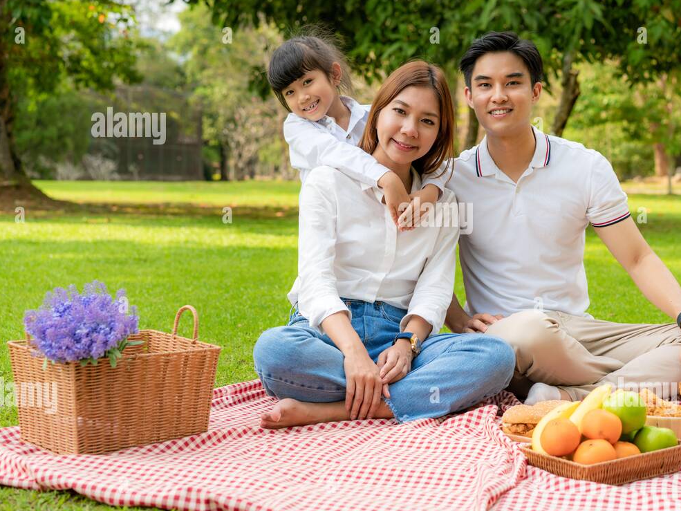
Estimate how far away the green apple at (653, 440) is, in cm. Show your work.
Opposite edges: (633, 442), (675, 433)
Actual size: about 14.1 cm
Size in the image = sqrt((675 - 633)^2 + (442 - 433)^2) = 43 px
Focal length: about 960 px
Distance from the camera = focal length * actual size / size in the image = 960 * 14.1 / 43 = 314.8 cm
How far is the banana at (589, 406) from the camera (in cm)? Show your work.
Opposite edges: (609, 383), (576, 427)
Actual size: about 18.2 cm
Size in the image = sqrt((609 - 576)^2 + (427 - 383)^2) = 55 px
Distance from the camera = focal length * actual size / size in the image = 960 * 18.2 / 55 = 317.7 cm
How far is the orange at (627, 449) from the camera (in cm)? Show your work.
Opposite edges: (614, 449), (639, 450)
Actual size: about 8.1 cm
Size in the image = sqrt((639 - 614)^2 + (450 - 449)^2) = 25 px
Distance from the camera = focal length * actual size / size in the image = 960 * 8.1 / 25 = 311.0 cm
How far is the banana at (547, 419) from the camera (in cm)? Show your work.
Opposite edges: (566, 401), (535, 451)
Actual size: about 20.1 cm
Size in the image = sqrt((566 - 535)^2 + (451 - 401)^2) = 59 px
Distance from the camera = focal length * actual size / size in the image = 960 * 20.1 / 59 = 327.1 cm
